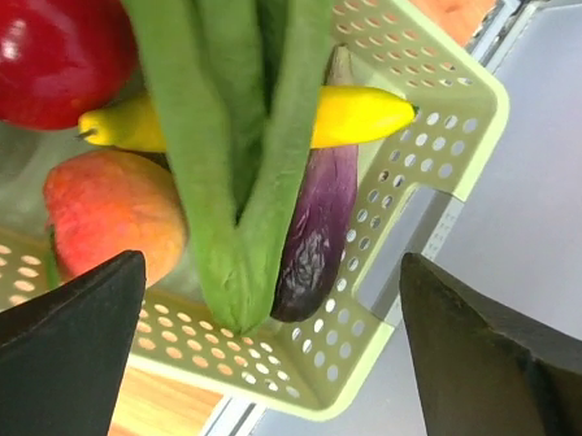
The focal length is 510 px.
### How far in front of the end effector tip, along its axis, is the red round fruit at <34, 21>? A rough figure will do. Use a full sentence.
The forward distance from the fingertips along the tool axis to the red round fruit at <34, 21> is 10 cm.

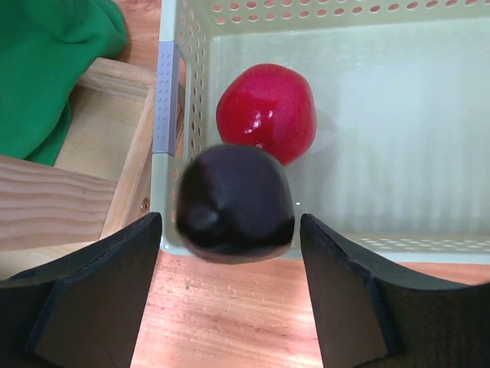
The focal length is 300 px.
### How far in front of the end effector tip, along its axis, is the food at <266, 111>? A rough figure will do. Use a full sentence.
The forward distance from the fingertips along the tool axis to the food at <266, 111> is 9 cm.

